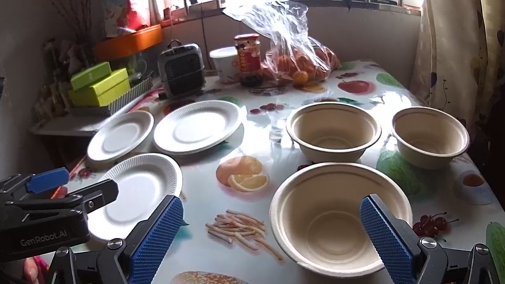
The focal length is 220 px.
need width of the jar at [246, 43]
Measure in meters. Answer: 0.054 meters
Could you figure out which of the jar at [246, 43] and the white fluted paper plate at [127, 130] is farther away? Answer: the jar
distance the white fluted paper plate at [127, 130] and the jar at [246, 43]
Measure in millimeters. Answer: 349 millimeters
